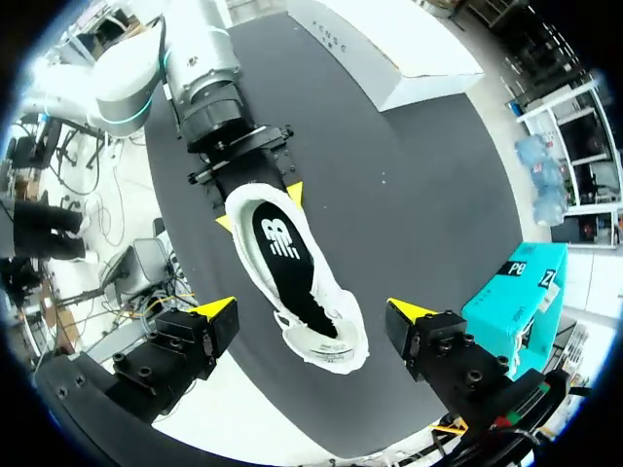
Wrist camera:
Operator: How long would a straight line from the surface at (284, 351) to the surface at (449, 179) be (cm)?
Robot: 41.4 cm
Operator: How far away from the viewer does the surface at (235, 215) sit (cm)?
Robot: 19.1 cm
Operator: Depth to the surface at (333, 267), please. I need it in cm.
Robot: 29.6 cm
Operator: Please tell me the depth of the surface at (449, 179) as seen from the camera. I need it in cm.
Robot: 31.0 cm
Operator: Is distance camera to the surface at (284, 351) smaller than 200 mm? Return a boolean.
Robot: false
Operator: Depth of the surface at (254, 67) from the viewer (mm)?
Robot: 292 mm
